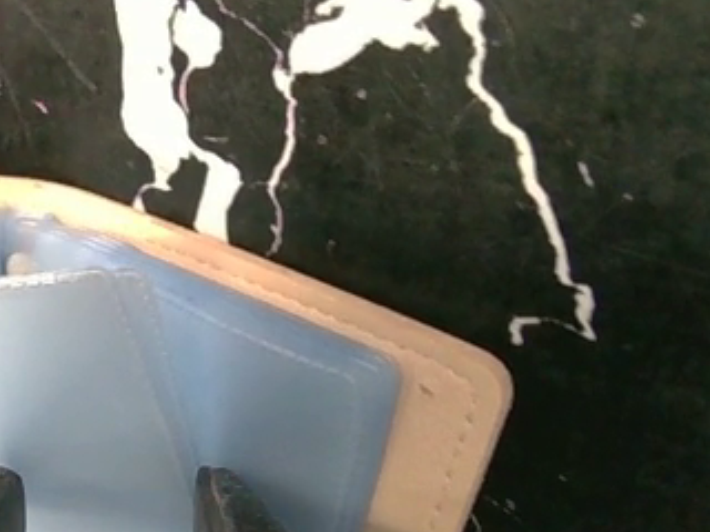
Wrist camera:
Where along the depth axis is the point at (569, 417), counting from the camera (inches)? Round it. 5 in.
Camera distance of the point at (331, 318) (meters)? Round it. It's 0.14 m away.
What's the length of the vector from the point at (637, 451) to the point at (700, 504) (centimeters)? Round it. 1 cm or so.
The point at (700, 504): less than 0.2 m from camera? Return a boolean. True
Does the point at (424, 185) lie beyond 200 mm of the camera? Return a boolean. False
